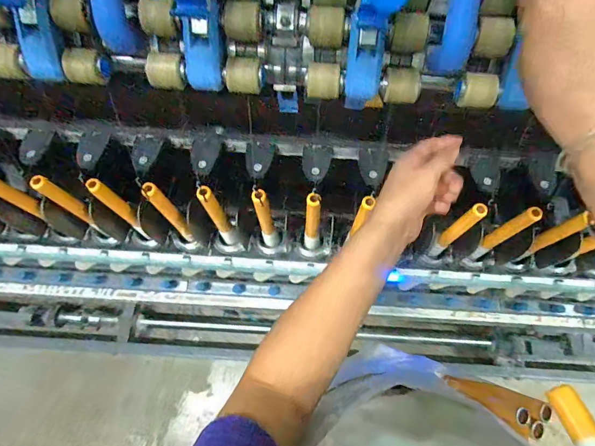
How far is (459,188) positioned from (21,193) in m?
0.593

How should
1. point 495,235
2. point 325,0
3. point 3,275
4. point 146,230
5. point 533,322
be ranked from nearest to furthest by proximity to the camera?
1. point 325,0
2. point 495,235
3. point 146,230
4. point 3,275
5. point 533,322

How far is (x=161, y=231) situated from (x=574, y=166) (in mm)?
571

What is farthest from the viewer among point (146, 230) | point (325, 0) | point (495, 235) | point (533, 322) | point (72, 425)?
point (72, 425)

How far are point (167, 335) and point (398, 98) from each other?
3.905 ft

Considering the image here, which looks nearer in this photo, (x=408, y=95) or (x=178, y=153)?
(x=408, y=95)

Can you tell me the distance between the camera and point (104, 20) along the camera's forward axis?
30.7 cm

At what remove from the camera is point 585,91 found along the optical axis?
0.659 feet

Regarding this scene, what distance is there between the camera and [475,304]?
0.728 meters

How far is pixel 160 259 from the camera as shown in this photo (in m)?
0.648

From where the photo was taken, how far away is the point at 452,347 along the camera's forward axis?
49.52 inches

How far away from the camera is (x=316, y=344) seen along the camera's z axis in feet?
1.206

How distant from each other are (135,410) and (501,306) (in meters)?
1.172

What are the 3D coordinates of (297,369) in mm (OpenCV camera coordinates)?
(1, 141, 361)

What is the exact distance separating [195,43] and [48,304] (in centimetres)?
123.9

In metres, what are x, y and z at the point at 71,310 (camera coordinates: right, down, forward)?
(-0.741, 0.289, 1.260)

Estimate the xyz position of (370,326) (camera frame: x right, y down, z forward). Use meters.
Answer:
(0.250, 0.354, 1.261)

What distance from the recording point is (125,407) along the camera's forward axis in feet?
4.143

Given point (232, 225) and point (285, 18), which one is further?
point (232, 225)

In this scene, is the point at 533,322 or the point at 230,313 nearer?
the point at 533,322

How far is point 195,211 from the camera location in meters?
0.571

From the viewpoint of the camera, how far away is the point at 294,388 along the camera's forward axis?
357 mm

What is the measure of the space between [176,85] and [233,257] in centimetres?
34.8
